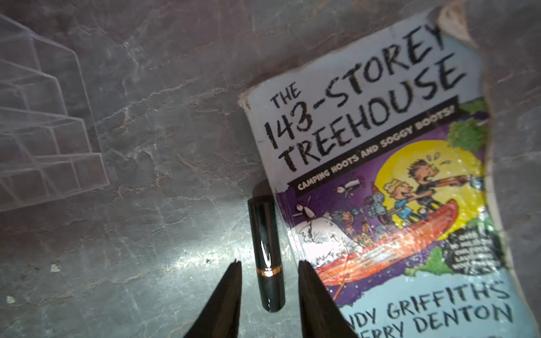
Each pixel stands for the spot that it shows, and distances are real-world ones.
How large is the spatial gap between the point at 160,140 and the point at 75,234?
0.333 feet

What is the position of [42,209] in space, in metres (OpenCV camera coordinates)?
(-0.178, 0.033, 0.150)

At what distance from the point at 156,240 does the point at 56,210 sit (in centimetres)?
8.1

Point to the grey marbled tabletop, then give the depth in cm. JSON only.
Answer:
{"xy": [146, 176], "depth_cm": 14.9}

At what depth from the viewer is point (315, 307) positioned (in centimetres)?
6.7

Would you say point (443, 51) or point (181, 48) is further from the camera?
point (181, 48)

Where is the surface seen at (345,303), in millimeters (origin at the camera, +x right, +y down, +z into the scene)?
(56, 92, 136)

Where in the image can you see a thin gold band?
[269,271]

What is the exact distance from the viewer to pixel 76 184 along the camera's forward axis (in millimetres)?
149

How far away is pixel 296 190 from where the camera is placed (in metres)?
0.13

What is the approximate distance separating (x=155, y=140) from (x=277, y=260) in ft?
0.41

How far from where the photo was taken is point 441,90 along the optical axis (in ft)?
0.35

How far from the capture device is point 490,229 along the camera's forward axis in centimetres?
11.2

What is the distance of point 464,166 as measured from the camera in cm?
11.1

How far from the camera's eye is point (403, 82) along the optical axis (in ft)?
0.36

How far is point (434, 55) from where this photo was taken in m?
0.10

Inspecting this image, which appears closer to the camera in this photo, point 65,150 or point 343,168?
point 343,168

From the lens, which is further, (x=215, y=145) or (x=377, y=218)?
(x=215, y=145)

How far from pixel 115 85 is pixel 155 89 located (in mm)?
30
